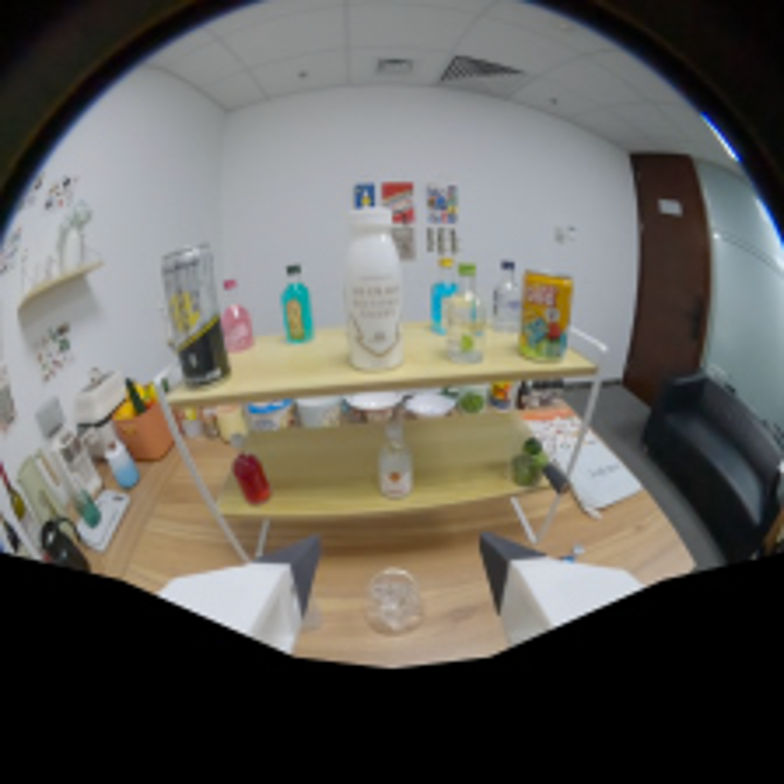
Would it be wrong to deny that the tall white bottle located at x=372, y=281 is to the right of the red-labelled bottle located at x=250, y=470, from the camera's perspective?
=> Yes.
Which way in the image should the tall white bottle located at x=372, y=281 be dragged so it ends up nearer the red-labelled bottle located at x=250, y=470, left or right?
=> Left.
